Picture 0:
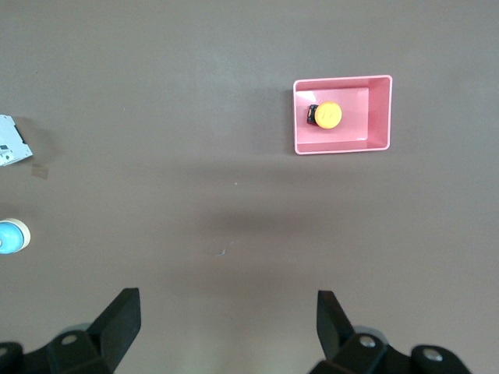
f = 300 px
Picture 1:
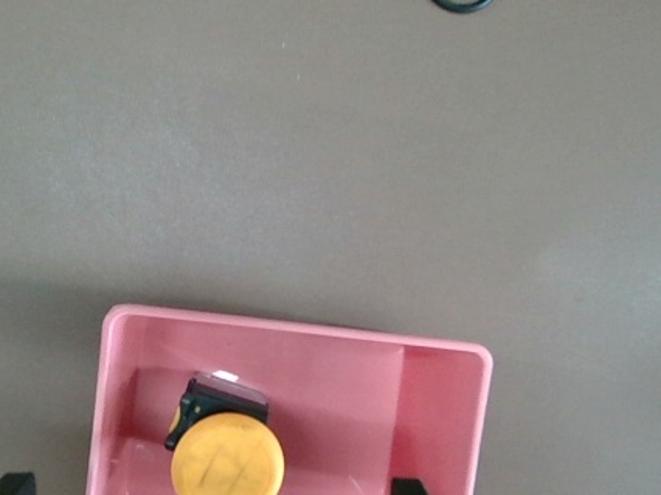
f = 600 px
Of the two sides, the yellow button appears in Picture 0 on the right.
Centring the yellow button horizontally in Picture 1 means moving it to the right.
